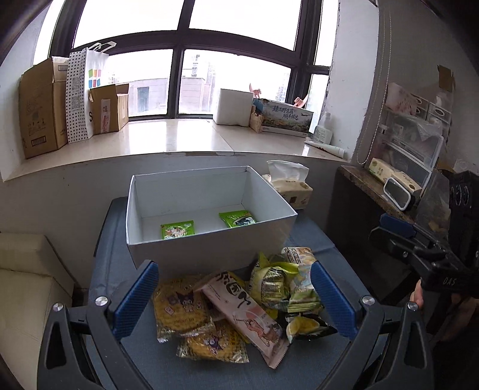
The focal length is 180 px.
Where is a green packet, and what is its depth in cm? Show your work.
Position in the image: (178, 229)
Edges: (161, 232), (193, 227)
Size in pixels = sqrt((193 - 161)**2 + (232 - 227)**2) = 32 px
Physical size ~ 7.1 cm
Depth = focal length * physical size / size in pixels = 180 * 7.1 / 32 = 39.9 cm
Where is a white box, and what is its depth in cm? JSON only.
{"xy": [197, 194], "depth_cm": 44.4}
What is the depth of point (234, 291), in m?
0.259
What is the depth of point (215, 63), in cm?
77.0
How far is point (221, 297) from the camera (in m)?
0.243
